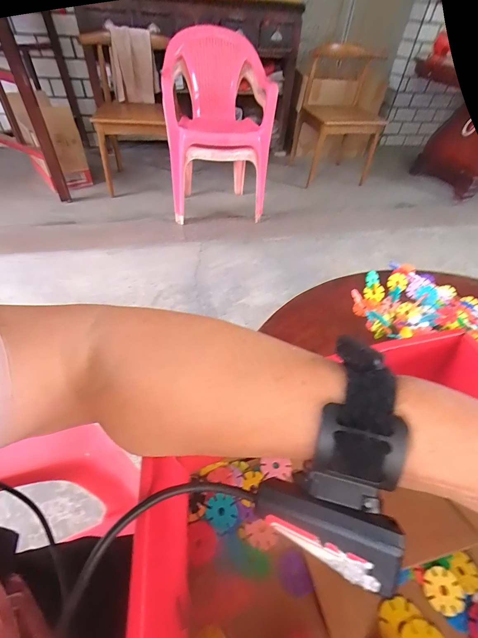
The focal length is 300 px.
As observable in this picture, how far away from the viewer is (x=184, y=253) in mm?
1486

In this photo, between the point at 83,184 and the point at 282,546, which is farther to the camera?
the point at 83,184

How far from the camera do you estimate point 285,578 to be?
264mm

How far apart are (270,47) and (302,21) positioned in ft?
0.680

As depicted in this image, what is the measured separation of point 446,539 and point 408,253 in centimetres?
156.2

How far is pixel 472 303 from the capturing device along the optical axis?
531 mm

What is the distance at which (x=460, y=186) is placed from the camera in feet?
6.152

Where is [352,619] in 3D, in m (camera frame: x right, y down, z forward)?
(0.091, 0.240, 0.242)

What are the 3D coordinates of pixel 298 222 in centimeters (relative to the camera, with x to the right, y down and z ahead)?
(34.1, -54.8, 172.8)

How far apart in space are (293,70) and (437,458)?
241.4cm

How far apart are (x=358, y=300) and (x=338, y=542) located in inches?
14.89

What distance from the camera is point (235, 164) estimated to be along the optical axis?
1683 millimetres

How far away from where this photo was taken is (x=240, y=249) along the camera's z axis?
56.69 inches

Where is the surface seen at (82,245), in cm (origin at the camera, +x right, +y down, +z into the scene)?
(-80.5, -37.8, 155.9)

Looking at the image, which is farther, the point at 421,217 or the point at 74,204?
the point at 421,217

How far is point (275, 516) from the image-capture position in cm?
15.5

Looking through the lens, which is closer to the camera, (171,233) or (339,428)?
(339,428)

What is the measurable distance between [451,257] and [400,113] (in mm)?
1434

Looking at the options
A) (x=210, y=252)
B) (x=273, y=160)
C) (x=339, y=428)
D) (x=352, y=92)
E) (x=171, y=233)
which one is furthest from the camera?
(x=273, y=160)

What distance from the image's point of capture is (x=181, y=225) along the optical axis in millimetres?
1614

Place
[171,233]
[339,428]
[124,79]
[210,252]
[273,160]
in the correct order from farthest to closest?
[273,160] > [124,79] > [171,233] > [210,252] > [339,428]

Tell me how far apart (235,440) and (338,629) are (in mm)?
221

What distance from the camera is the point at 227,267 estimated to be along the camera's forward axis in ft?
4.846
